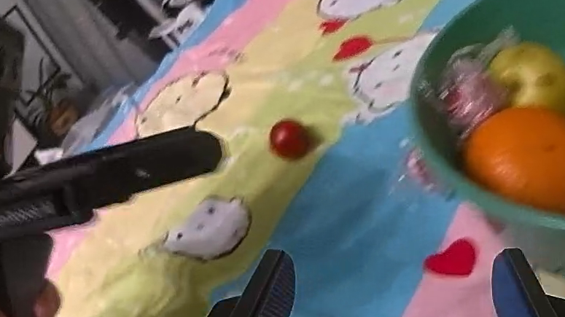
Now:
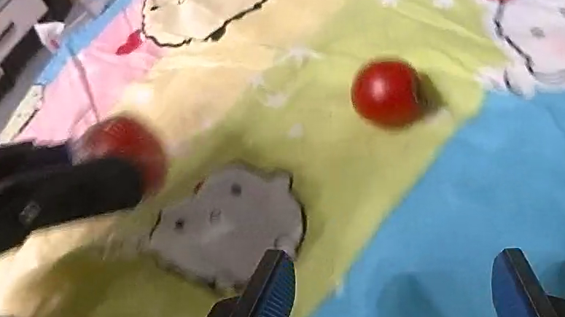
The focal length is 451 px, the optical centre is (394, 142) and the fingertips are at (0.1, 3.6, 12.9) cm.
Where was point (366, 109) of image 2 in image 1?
[277, 151]
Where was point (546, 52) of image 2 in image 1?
[383, 94]
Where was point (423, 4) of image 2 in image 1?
[314, 85]
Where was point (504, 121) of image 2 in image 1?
[353, 140]
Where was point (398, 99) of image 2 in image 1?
[292, 141]
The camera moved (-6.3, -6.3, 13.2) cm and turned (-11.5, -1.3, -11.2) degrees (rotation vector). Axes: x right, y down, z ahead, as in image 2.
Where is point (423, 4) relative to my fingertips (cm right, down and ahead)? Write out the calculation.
Same point in image 1: (314, 85)
Lens distortion: small
Without the rotation = (314, 85) rotated by (11.5, 1.3, 11.2) degrees = (343, -24)
Shift in x = 343 - 423 = -80 px
Pixels from centre = 343 - 394 = -51 px
Depth = (focal length * move right - pixels from centre * move ahead) / shift = (451 * (-6.3) - (-51) * 13.2) / (-80) = (-2841.3 - (-673.2)) / (-80) = -2168.1 / (-80) = 27.1 cm
Right of the camera: about 1.8 cm
Down from the camera: about -8.6 cm
From the fingertips = (right, down, depth) - fingertips = (1.8, -8.6, 27.1) - (0.1, 3.6, 12.9) = (1.7, -12.2, 14.2) cm
Would closing now pinch that exact spot? no
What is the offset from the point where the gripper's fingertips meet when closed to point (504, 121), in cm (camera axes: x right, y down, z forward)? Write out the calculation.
Same point in image 1: (353, 140)
Lens distortion: small
Without the rotation = (353, 140) rotated by (11.5, 1.3, 11.2) degrees = (373, 42)
Shift in x = 373 - 504 = -131 px
Pixels from centre = 373 - 394 = -21 px
Depth = (focal length * move right - pixels from centre * move ahead) / shift = (451 * (-6.3) - (-21) * 13.2) / (-131) = (-2841.3 - (-277.2)) / (-131) = -2564.1 / (-131) = 19.6 cm
Right of the camera = (x - centre x) * depth / focal length = (504 - 394) * 19.6 / 451 = 4.8 cm
Down from the camera = (y - centre y) * depth / focal length = (121 - 142) * 19.6 / 451 = -0.9 cm
From the fingertips = (right, down, depth) - fingertips = (4.8, -0.9, 19.6) - (0.1, 3.6, 12.9) = (4.7, -4.5, 6.7) cm
Would closing now pinch that exact spot? no
